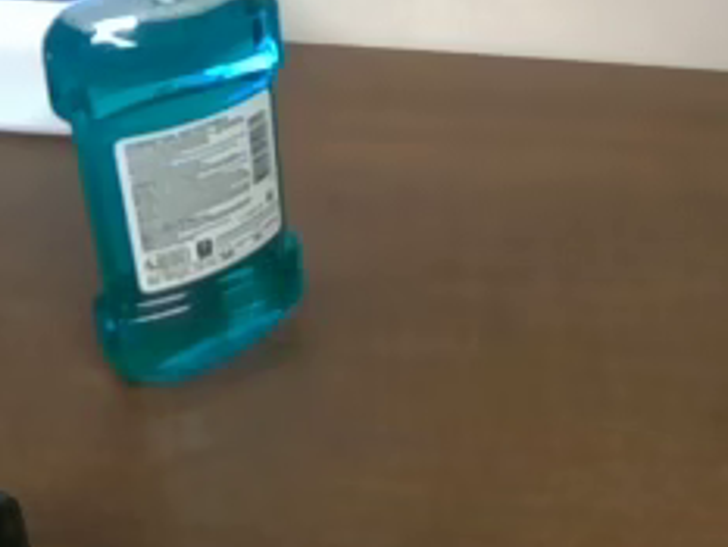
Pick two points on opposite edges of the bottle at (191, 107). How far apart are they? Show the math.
Real span ≈ 6.3 cm
Opposite edges: (71, 123), (272, 97)
Apparent span = √((272 − 71)² + (123 − 97)²) = 203 px
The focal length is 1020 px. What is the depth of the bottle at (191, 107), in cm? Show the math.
Distance = focal length × real span / apparent span = 1020 × 6.3 / 203 = 31.7 cm
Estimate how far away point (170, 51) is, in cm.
30.5
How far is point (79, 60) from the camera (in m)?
0.293
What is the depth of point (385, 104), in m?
0.563
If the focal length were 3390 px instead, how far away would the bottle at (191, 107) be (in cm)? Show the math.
Distance = focal length × real span / apparent span = 3390 × 6.3 / 203 = 105.2 cm
